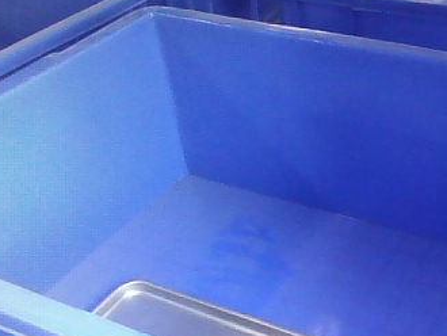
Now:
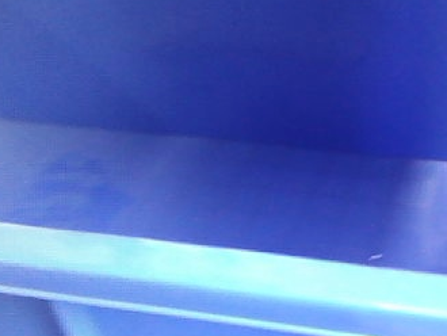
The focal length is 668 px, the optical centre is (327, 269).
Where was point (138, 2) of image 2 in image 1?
[325, 102]
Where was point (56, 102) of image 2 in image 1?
[237, 166]
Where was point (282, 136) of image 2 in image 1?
[431, 228]
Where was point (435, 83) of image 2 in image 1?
out of view
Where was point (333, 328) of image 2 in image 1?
out of view
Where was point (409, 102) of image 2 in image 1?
out of view
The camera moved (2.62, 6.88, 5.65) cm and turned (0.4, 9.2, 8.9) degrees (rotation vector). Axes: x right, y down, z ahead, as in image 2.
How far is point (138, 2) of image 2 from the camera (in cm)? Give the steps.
Same point in image 1: (325, 102)
Lens distortion: small
Without the rotation = (325, 102) rotated by (-0.4, -9.2, -8.9) degrees = (191, 115)
Disparity in y = 115 - 2 = 113 px
Pixels from centre = 115 - 269 = -154 px
Depth = (focal length · move down - pixels from centre · move ahead) / disparity = (668 · 6.88 - (-154) · 5.65) / 113 = (4595.84 - (-870.1)) / 113 = 5465.94 / 113 = 48.4 cm
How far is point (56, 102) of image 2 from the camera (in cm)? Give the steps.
Same point in image 1: (237, 166)
Lens distortion: small
Without the rotation = (237, 166) rotated by (-0.4, -9.2, -8.9) degrees = (110, 191)
Disparity in y = 191 - 102 = 89 px
Pixels from centre = 191 - 269 = -78 px
Depth = (focal length · move down - pixels from centre · move ahead) / disparity = (668 · 6.88 - (-78) · 5.65) / 89 = (4595.84 - (-440.7)) / 89 = 5036.54 / 89 = 56.6 cm
